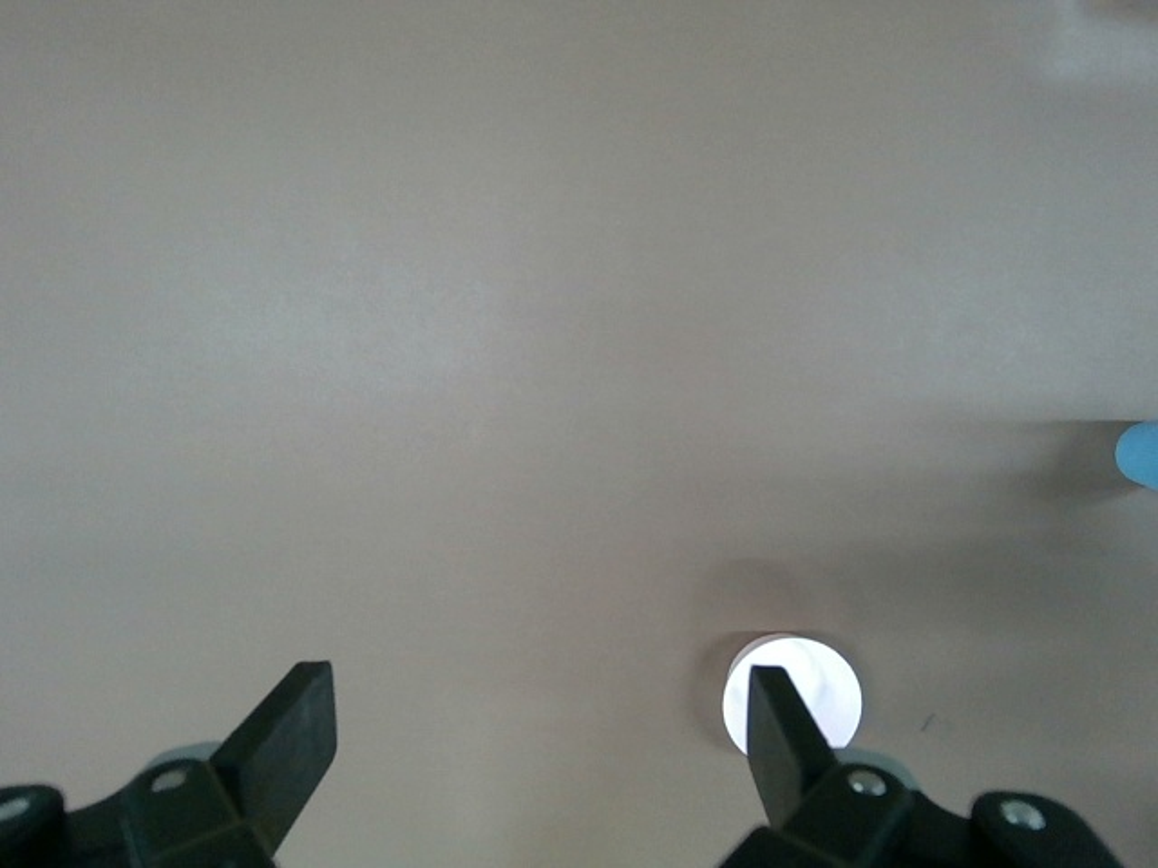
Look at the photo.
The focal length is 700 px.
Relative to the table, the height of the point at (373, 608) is zero millimetres.
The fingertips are four hundred sixty-three millimetres off the table.
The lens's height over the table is six hundred twenty-two millimetres.
